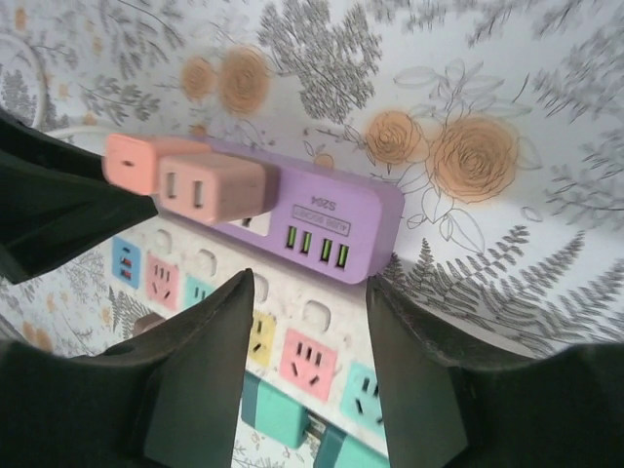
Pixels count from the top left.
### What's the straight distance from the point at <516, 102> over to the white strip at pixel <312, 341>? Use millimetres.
Approximately 153 millimetres.

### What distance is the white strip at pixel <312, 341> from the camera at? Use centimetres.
21.0 centimetres.

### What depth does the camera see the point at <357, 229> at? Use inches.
Somewhere near 7.2 inches.

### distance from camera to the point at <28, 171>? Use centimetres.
Somewhere near 19.6 centimetres.

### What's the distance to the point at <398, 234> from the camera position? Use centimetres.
Maybe 20.6 centimetres.

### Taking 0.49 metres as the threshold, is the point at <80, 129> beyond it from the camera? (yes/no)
no

